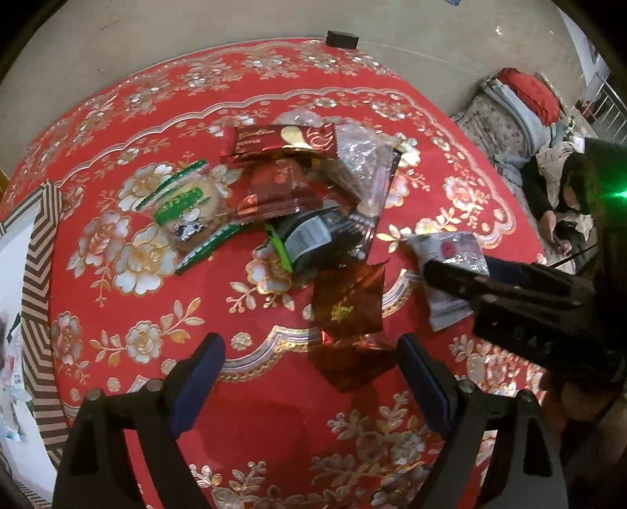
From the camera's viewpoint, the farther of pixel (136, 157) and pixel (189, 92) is pixel (189, 92).
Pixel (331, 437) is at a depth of one hundred twenty-one millimetres.
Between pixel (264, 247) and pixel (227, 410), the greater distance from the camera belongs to pixel (264, 247).
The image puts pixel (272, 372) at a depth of one hundred thirty-three millimetres.
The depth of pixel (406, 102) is two hundred seventy-six millimetres.
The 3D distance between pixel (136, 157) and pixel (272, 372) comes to two hundred forty-one millimetres.
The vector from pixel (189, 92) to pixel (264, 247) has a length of two hundred seventy-two millimetres.
